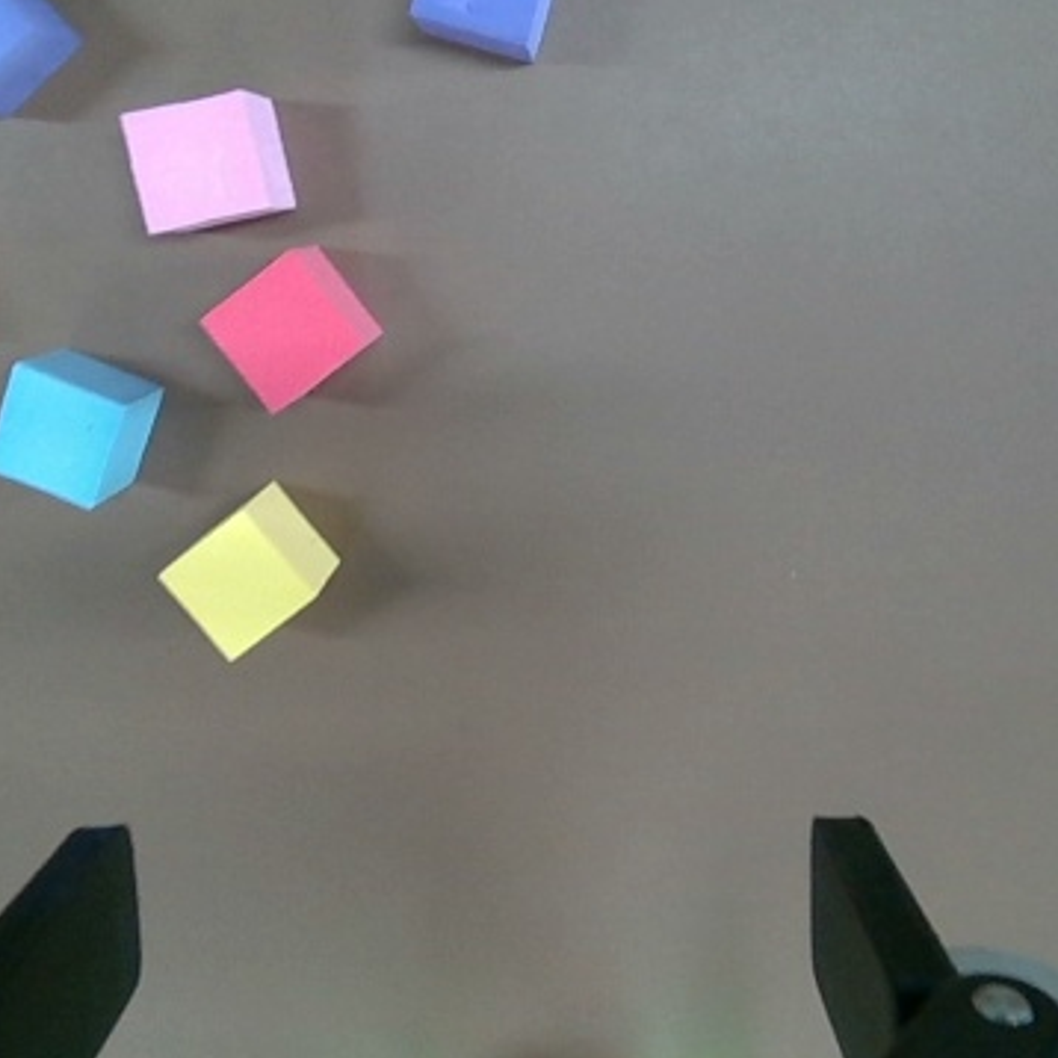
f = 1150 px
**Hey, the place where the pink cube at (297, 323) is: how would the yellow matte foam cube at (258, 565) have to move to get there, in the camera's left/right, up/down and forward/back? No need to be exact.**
0.02 meters to the right, 0.12 meters up, 0.02 meters back

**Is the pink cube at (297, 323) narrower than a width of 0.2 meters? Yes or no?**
Yes

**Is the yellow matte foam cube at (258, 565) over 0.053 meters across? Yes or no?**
Yes

